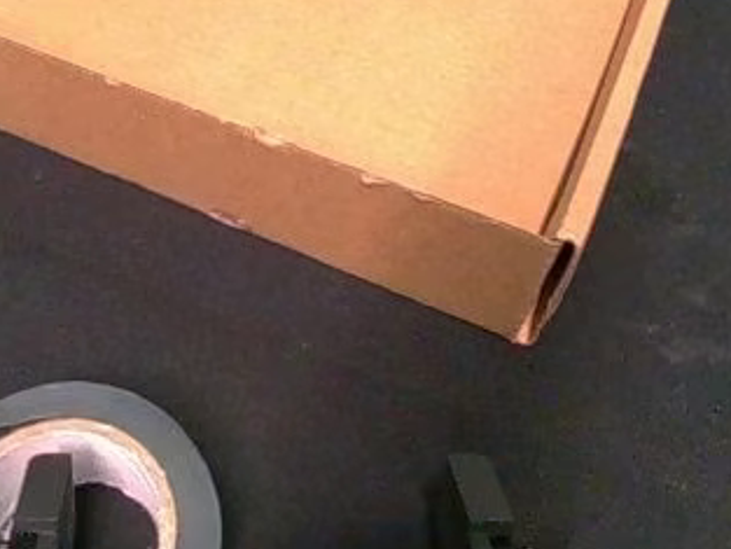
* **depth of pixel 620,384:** 224 millimetres.
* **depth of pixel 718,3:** 313 millimetres.
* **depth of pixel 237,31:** 281 millimetres.
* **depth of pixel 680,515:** 207 millimetres.
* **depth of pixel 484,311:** 224 millimetres.
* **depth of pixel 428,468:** 206 millimetres.
